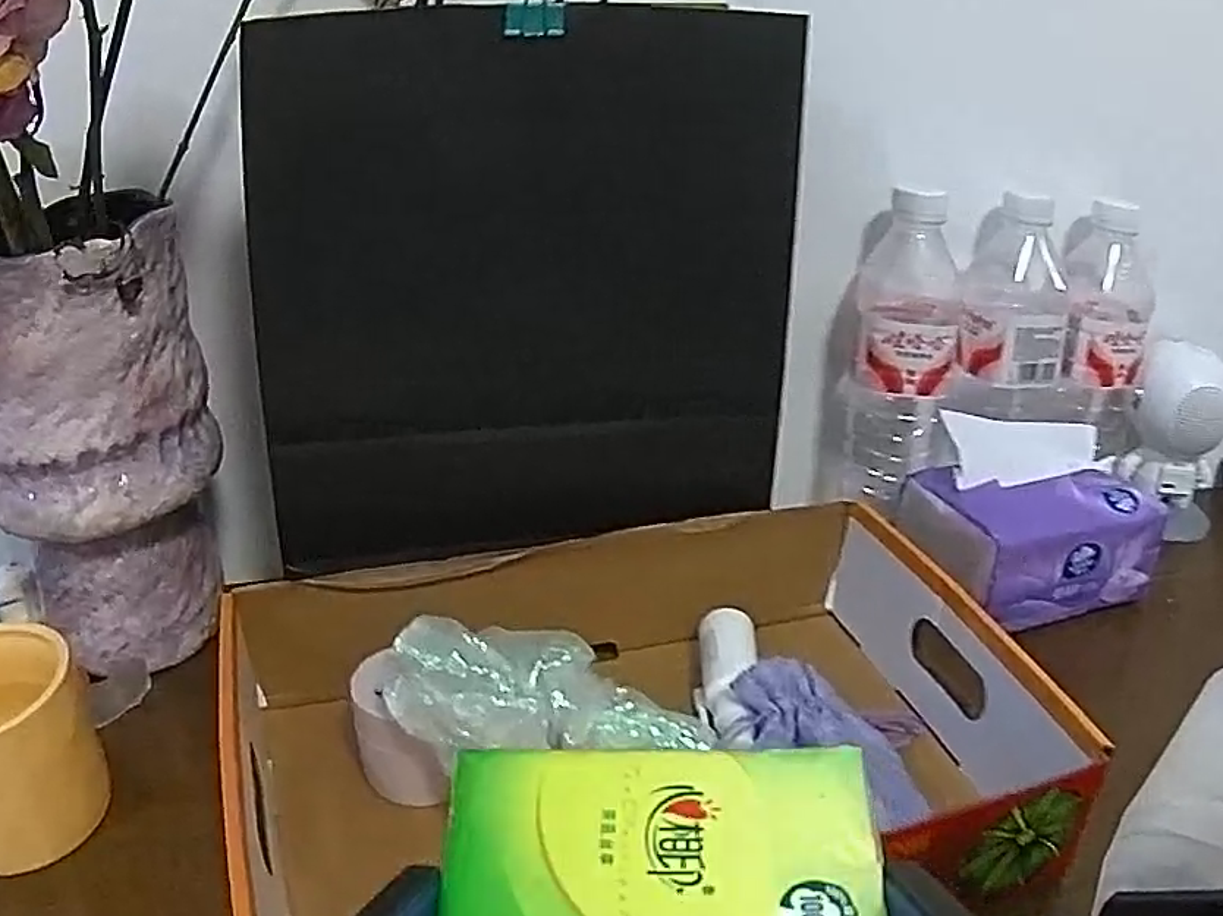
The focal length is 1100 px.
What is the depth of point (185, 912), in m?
0.419
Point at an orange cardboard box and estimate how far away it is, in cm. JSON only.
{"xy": [1028, 721], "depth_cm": 46.0}
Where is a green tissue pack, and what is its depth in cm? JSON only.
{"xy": [662, 897], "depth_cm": 14.3}
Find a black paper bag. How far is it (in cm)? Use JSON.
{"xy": [522, 282], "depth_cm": 48.6}
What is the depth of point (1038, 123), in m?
0.620
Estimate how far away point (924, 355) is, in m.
0.625
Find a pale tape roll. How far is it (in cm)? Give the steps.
Pixel: (383, 736)
Endpoints: (358, 666), (420, 807)
Span in the image = √((420 − 358)² + (807 − 666)²) = 154 px
True span ≈ 6.8 cm
Distance from the camera = focal length × true span / span in the image = 1100 × 6.8 / 154 = 48.6 cm
